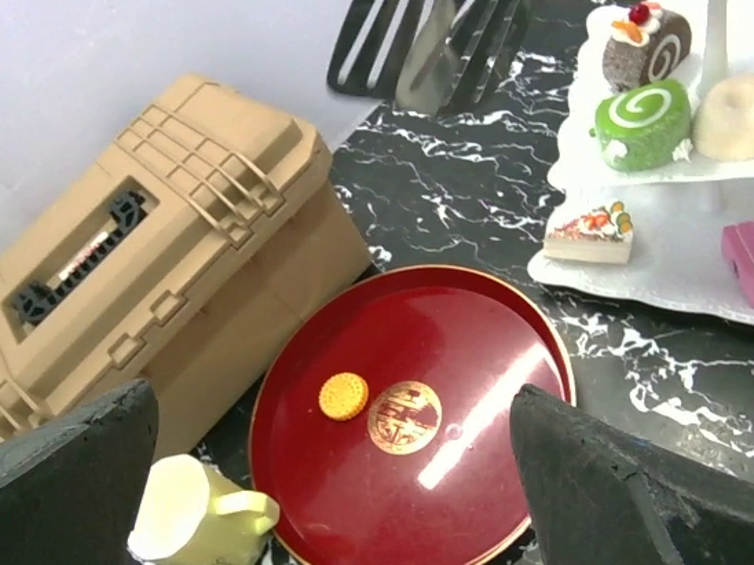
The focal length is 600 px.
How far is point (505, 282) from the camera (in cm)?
53.7
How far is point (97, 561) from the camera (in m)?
0.112
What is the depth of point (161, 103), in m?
0.602
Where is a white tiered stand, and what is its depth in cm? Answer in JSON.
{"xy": [690, 198], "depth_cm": 52.0}
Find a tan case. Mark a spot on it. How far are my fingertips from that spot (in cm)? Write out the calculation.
Where the fingertips would meet: at (331, 391), depth ≈ 14.9 cm
Tan case: at (187, 304), depth ≈ 49.8 cm
Ahead = object depth − fingertip depth = 49.8 − 14.9 = 34.9 cm
Right of the fingertips ≈ -12.6 cm
Down from the fingertips ≈ -3.1 cm
Straight-line distance = √(ahead² + right² + down²) = √(34.9² + (-12.6)² + (-3.1)²) = 37.2 cm
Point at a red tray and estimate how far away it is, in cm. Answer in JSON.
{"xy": [394, 485], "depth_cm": 51.2}
